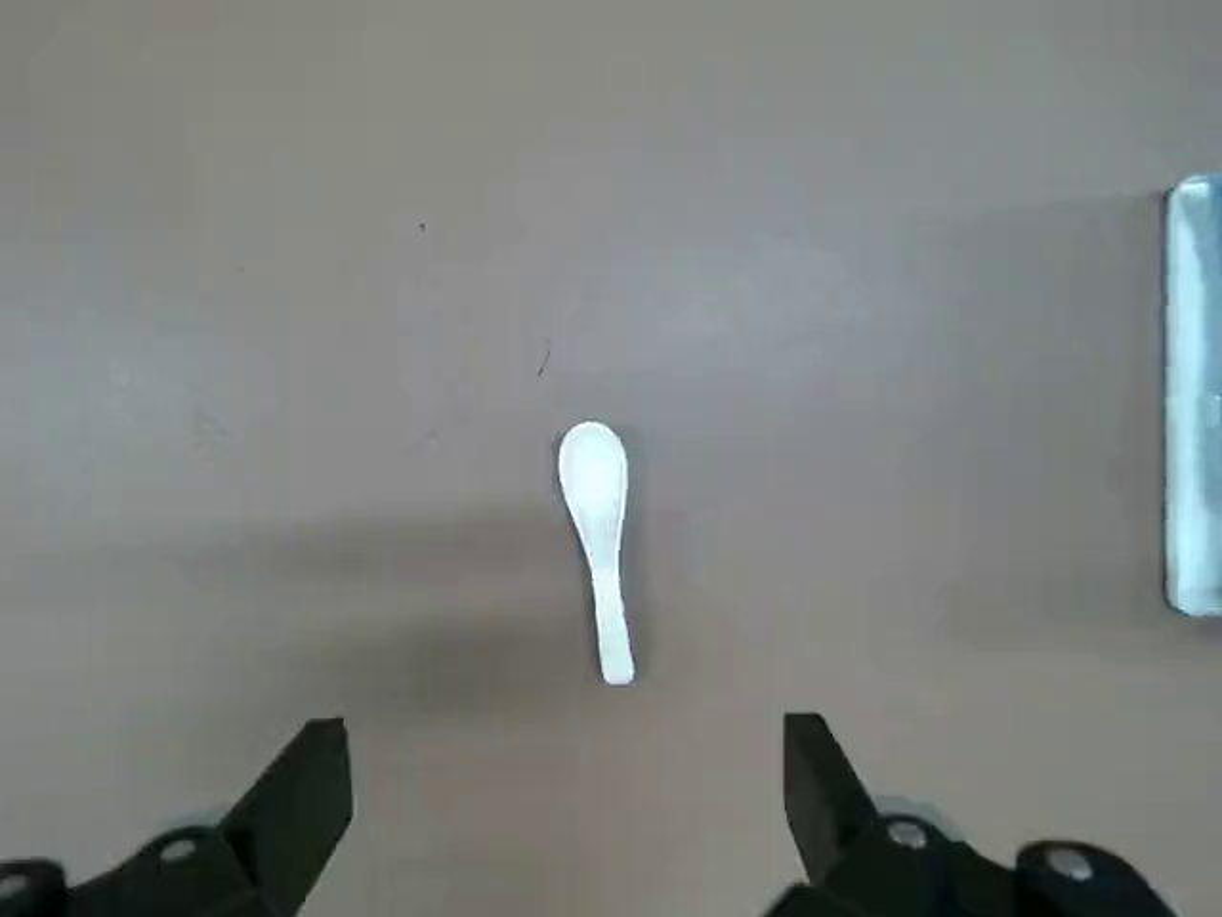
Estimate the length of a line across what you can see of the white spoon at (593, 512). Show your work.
Real size ≈ 12.6 cm
Endpoints: (591, 422), (598, 650)
Size in the image = √((598 − 591)² + (650 − 422)²) = 228 px
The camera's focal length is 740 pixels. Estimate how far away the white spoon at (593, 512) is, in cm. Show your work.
Distance from the camera = focal length × real size / size in the image = 740 × 12.6 / 228 = 40.9 cm
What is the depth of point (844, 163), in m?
0.394
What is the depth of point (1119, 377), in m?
0.402
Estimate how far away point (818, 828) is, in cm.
11.2
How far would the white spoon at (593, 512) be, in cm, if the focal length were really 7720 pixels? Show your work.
Distance from the camera = focal length × real size / size in the image = 7720 × 12.6 / 228 = 426.6 cm
